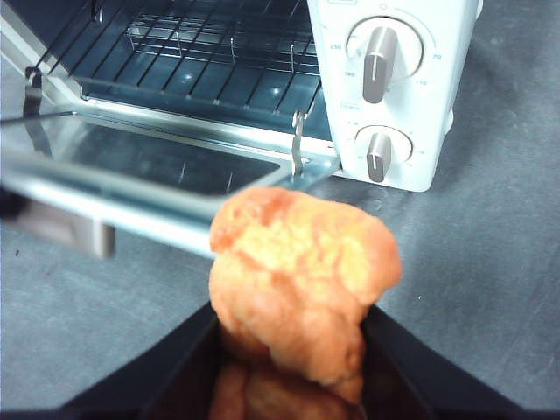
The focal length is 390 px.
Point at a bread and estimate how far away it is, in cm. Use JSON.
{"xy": [302, 280], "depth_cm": 8.7}
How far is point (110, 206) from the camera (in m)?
0.199
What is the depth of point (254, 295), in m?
0.085
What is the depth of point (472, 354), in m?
0.257
